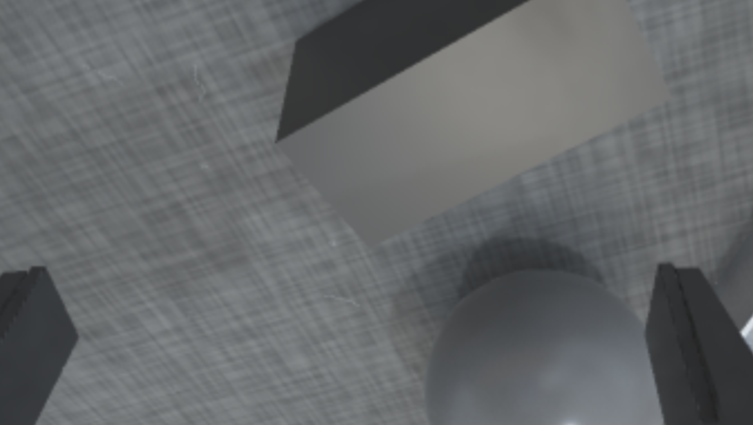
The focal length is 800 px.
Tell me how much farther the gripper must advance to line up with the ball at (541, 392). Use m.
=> 0.032 m.
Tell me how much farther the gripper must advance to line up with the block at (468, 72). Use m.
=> 0.042 m.
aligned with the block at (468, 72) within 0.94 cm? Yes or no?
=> No.
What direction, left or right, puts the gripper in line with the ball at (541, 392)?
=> Right.
